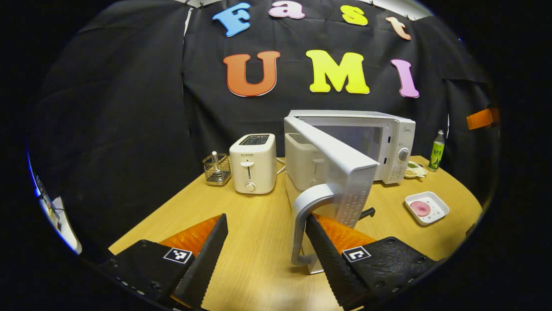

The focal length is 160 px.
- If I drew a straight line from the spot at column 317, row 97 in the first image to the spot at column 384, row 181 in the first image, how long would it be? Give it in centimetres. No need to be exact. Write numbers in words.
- Fifty-six centimetres
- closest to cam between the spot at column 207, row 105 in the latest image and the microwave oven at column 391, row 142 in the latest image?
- The microwave oven at column 391, row 142 in the latest image
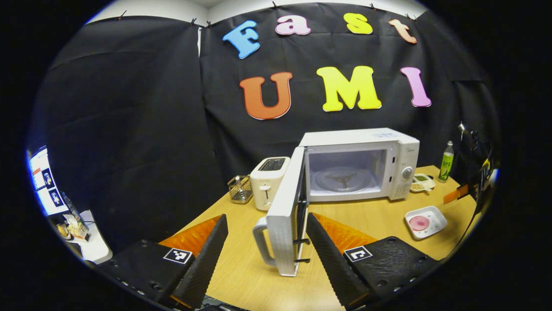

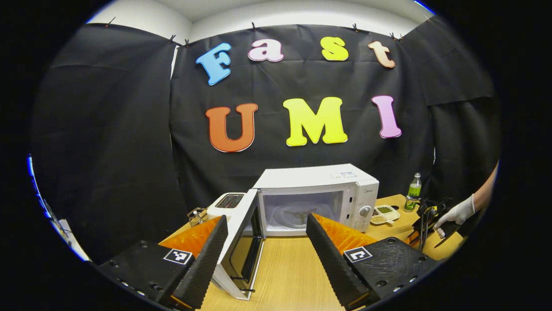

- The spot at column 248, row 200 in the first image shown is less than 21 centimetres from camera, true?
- No
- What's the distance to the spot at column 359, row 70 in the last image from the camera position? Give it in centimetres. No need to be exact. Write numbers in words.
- Seventy-nine centimetres
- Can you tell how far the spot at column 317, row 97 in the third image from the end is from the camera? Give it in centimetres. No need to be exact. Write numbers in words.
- Seventy-five centimetres
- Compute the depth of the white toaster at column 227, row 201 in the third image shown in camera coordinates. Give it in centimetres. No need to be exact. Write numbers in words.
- Fifty-five centimetres
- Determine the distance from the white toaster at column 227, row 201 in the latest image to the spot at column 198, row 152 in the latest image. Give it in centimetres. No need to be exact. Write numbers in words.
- Forty-five centimetres
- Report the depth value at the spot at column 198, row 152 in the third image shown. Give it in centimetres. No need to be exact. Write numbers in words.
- Eighty-four centimetres
